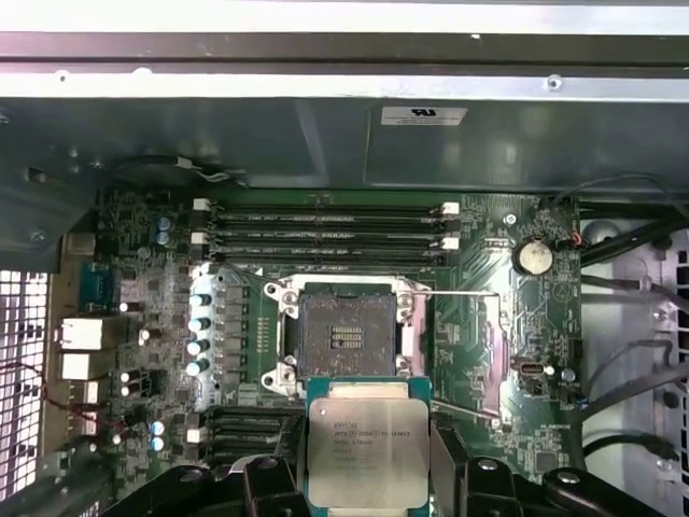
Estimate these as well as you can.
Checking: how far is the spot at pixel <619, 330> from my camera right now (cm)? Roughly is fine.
27 cm
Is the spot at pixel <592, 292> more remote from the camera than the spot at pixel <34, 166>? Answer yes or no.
yes
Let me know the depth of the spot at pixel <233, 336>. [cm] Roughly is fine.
26 cm
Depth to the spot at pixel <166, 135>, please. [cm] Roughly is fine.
19 cm
